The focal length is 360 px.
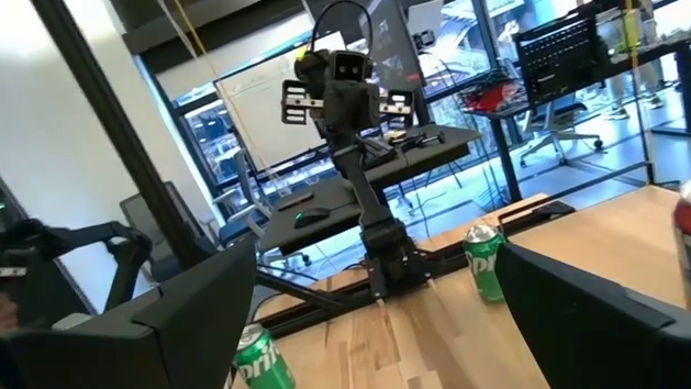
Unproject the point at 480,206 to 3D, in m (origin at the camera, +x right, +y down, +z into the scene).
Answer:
(1.065, 0.090, 2.780)

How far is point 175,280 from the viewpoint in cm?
7.7

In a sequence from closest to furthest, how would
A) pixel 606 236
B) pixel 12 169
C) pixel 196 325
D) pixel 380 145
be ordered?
pixel 196 325
pixel 606 236
pixel 380 145
pixel 12 169

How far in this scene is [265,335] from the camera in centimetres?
54.7

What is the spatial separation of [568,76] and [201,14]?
9.557ft

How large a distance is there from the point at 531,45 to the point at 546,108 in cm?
105.4

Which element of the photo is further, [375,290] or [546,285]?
[375,290]

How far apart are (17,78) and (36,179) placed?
0.756 metres

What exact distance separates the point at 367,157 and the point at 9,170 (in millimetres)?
2689

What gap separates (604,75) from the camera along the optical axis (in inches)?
80.48

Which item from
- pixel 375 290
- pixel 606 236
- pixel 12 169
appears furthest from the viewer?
pixel 12 169

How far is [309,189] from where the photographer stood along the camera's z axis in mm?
1563

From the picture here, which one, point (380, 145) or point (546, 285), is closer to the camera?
point (546, 285)

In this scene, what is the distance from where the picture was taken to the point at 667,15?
232.9cm

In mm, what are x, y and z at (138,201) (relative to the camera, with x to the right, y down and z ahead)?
(-1728, 60, 2998)

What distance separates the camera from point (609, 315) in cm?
6.6

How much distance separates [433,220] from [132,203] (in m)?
2.502

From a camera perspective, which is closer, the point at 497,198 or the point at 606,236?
the point at 606,236

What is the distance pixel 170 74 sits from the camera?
335.5cm

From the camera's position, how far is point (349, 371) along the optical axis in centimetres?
57.0

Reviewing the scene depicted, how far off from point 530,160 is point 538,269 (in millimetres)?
3593

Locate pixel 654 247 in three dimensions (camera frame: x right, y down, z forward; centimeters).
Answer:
(31.0, 5.3, 34.8)

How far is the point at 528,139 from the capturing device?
3.175 m
